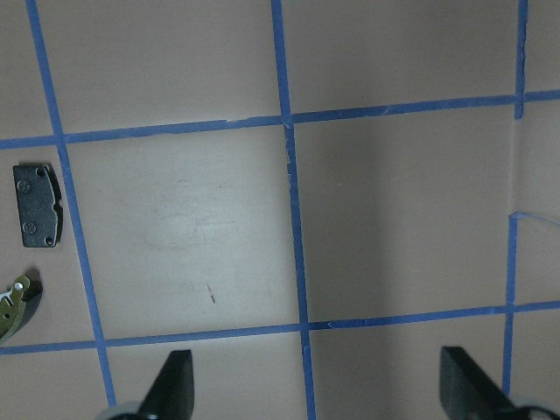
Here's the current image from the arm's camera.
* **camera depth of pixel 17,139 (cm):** 42.4
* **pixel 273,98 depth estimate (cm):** 41.8
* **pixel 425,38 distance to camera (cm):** 40.6
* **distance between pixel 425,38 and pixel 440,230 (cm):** 20.2
